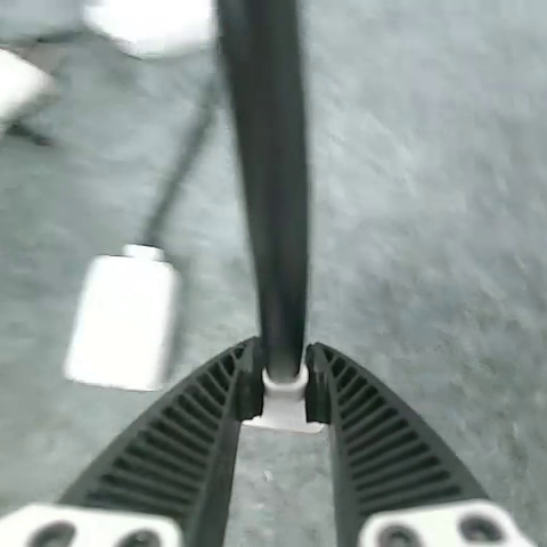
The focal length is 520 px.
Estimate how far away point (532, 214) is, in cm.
23.5
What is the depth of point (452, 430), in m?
0.215
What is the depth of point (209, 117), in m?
0.240
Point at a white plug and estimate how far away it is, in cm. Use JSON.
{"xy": [121, 344], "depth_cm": 21.8}
